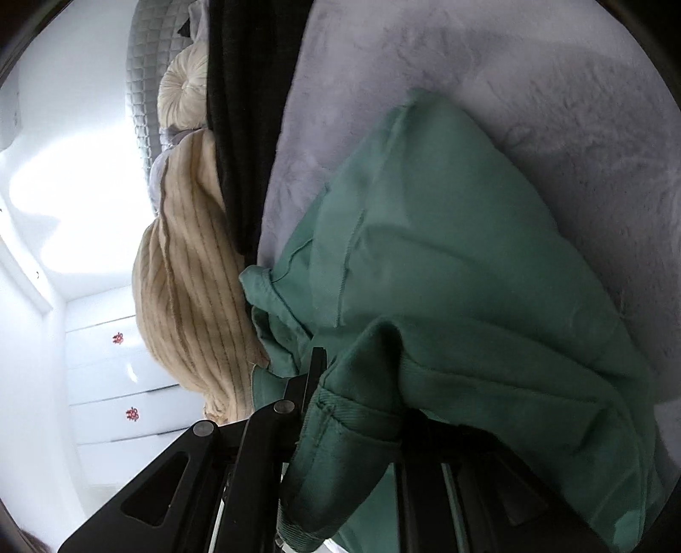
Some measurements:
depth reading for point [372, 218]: 4.2 inches
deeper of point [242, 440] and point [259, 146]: point [259, 146]
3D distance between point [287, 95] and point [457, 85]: 5.7 inches
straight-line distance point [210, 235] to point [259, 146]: 6.6 inches
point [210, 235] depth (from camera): 13.0 inches
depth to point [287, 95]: 6.5 inches
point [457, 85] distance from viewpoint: 2.9 inches
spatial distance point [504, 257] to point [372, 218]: 2.2 inches
